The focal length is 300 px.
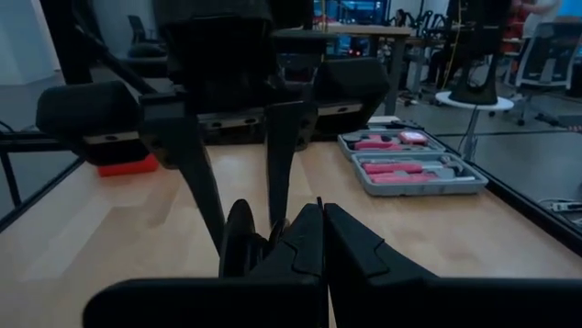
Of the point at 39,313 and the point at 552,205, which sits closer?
the point at 39,313

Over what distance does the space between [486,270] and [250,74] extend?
13.53 inches

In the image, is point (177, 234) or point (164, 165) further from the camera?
point (177, 234)

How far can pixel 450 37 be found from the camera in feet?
11.614

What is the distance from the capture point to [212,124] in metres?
0.181

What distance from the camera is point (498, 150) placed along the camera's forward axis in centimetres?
265.7

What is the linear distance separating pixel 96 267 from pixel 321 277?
36.1 cm

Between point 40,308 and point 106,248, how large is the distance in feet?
0.275

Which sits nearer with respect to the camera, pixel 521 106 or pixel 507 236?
pixel 507 236

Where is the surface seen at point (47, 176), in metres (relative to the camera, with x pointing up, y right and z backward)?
(-0.023, -0.440, -0.542)

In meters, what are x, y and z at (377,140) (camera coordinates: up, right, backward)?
(0.051, 0.187, -0.646)

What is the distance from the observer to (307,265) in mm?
63

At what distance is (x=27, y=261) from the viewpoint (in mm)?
339

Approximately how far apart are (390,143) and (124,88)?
55.1cm

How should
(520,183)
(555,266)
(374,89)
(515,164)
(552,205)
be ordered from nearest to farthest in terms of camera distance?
(374,89)
(555,266)
(552,205)
(520,183)
(515,164)

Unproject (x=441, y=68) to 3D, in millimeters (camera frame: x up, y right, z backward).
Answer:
(1201, 1888, -3740)

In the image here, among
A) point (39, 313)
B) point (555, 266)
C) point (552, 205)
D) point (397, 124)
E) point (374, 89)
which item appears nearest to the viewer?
point (374, 89)

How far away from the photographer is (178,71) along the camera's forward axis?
16.2cm

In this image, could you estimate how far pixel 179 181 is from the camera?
1.675ft

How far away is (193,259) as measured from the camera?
34.5 cm

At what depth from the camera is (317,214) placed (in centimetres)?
9.4

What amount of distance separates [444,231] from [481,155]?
2.592 meters

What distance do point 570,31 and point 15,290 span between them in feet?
14.376
